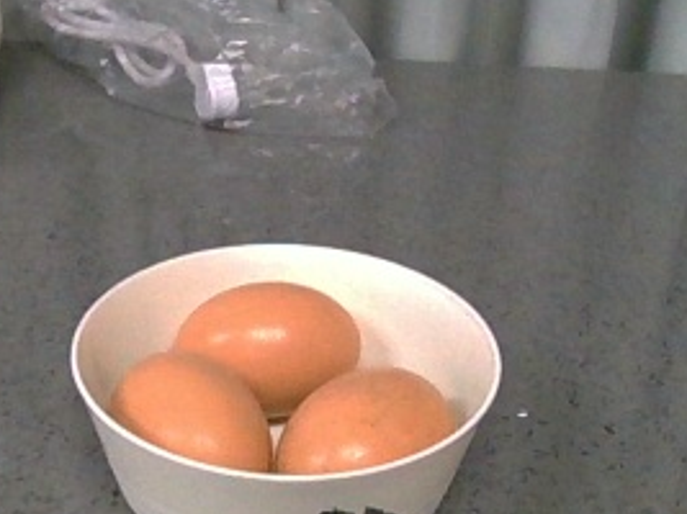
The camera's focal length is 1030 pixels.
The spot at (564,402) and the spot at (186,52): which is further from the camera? spot at (186,52)
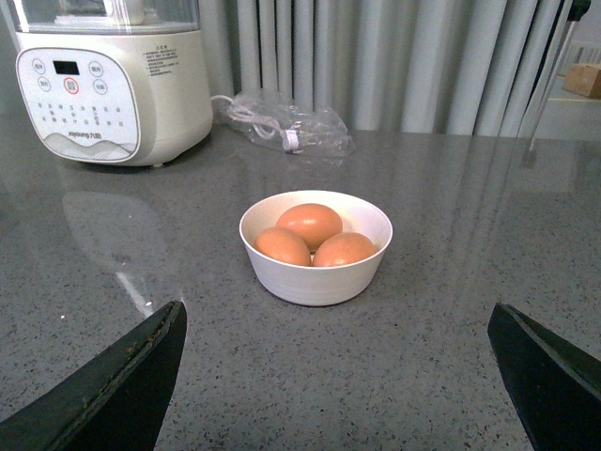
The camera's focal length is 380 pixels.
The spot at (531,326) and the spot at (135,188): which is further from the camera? spot at (135,188)
